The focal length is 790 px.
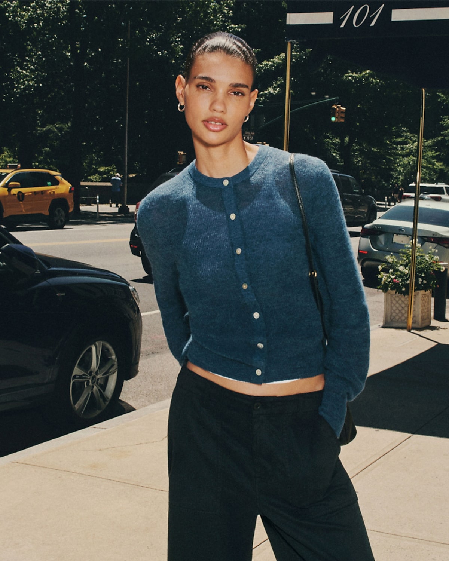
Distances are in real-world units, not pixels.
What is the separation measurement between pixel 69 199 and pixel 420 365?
1921 centimetres

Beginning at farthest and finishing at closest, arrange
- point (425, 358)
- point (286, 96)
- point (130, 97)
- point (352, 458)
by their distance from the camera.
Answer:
point (130, 97) > point (425, 358) > point (286, 96) > point (352, 458)

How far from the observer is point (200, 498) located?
2072mm

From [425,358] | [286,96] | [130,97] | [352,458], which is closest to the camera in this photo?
[352,458]

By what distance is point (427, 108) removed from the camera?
62.4 m

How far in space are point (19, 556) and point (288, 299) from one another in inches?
84.9

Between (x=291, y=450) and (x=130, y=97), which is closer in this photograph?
(x=291, y=450)

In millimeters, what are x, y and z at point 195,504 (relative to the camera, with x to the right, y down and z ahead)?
(-76, 588, 2078)

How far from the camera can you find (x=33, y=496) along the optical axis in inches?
163

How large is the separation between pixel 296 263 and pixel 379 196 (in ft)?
217

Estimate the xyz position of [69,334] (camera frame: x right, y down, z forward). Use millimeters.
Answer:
(-1052, 370, 5391)

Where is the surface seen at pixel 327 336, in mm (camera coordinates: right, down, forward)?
(274, 149, 2113)

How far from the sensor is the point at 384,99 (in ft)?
147

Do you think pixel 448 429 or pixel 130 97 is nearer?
pixel 448 429

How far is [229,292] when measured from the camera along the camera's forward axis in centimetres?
205

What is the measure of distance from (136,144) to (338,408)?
44.4 metres

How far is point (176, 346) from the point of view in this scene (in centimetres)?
236

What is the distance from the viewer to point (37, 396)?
523cm

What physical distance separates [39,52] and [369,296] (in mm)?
26602

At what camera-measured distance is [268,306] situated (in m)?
2.03

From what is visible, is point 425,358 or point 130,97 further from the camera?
point 130,97

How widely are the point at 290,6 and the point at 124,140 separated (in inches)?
1184

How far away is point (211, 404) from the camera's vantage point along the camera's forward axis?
2.08m
